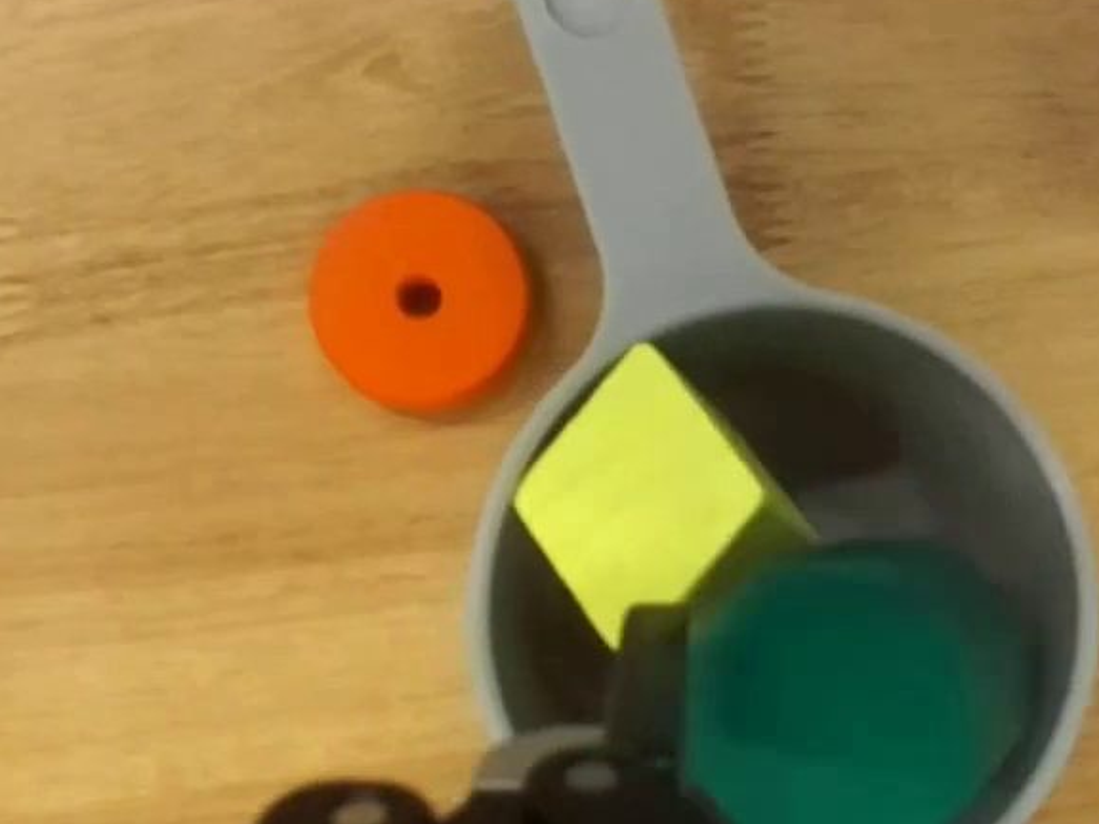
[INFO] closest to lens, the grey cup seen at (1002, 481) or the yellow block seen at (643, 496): yellow block
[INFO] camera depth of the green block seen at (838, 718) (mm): 179
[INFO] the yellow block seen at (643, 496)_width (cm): 3.0
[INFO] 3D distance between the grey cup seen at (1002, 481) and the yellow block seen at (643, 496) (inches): 2.4
